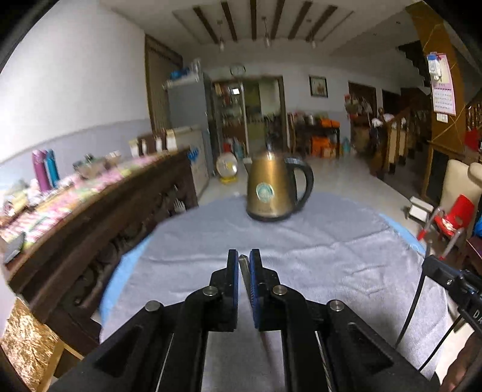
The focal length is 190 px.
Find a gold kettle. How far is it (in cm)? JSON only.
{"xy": [271, 190], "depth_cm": 54.1}
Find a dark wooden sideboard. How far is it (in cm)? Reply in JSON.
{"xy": [105, 217], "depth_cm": 39.3}
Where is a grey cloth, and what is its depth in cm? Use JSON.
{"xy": [316, 256], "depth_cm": 41.7}
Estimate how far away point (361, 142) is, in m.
3.789
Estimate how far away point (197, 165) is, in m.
2.317
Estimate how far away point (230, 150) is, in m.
4.278
